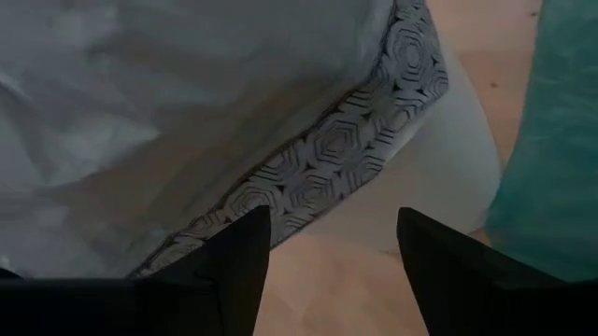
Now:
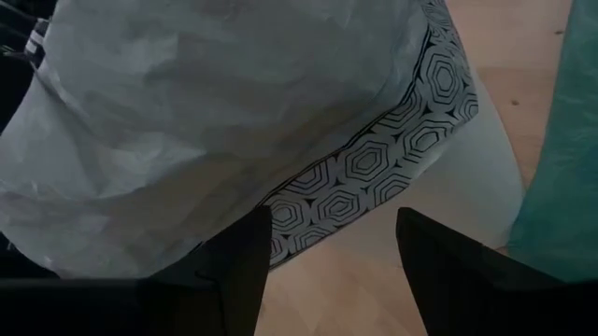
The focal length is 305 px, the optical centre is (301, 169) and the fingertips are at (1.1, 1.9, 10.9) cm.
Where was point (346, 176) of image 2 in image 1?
[316, 160]
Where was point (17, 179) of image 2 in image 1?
out of view
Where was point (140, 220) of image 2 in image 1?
[98, 211]
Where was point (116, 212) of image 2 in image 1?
[72, 203]
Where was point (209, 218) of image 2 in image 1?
[176, 208]
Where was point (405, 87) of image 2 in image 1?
[369, 62]
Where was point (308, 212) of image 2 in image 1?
[281, 200]
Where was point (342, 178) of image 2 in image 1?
[313, 162]
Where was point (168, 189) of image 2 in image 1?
[126, 177]
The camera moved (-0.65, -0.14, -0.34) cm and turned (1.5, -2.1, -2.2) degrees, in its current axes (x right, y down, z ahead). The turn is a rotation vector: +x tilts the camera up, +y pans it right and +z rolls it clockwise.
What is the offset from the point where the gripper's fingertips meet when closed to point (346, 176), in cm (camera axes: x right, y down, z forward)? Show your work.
Same point in image 1: (316, 160)
Lens distortion: small
Without the rotation = (316, 160) rotated by (-1.5, 2.1, 2.2) degrees = (327, 169)
Disparity in x = 327 - 346 = -19 px
Pixels from centre = 327 - 301 = 26 px
Depth = (focal length * move right - pixels from centre * move ahead) / disparity = (305 * (-0.65) - 26 * (-0.34)) / (-19) = (-198.25 - (-8.84)) / (-19) = -189.41 / (-19) = 10.0 cm
Right of the camera = (x - centre x) * depth / focal length = (346 - 301) * 10.0 / 305 = 1.5 cm
Down from the camera = (y - centre y) * depth / focal length = (176 - 169) * 10.0 / 305 = 0.2 cm
From the fingertips = (right, down, depth) - fingertips = (1.5, 0.2, 10.0) - (1.1, 1.9, 10.9) = (0.4, -1.7, -0.9) cm
Between the fingers? no
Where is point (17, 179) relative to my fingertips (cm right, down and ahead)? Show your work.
Same point in image 1: out of view, so can't triangulate
Depth by eye: about 8.7 cm
Right of the camera = (x - centre x) * depth / focal length = (17 - 301) * 8.7 / 305 = -8.1 cm
Down from the camera = (y - centre y) * depth / focal length = (179 - 169) * 8.7 / 305 = 0.3 cm
From the fingertips = (right, down, depth) - fingertips = (-8.1, 0.3, 8.7) - (1.1, 1.9, 10.9) = (-9.2, -1.6, -2.2) cm
Between the fingers? no
